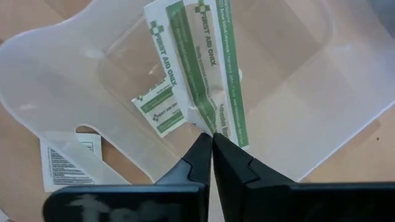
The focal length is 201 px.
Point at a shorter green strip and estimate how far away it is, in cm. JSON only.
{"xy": [157, 111], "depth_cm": 16.7}
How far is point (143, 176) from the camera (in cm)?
18.4
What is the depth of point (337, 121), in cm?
18.9
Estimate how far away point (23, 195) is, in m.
0.178
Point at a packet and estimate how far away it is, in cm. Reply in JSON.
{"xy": [60, 170], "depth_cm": 17.4}
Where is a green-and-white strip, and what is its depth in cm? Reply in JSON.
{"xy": [213, 126], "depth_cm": 10.9}
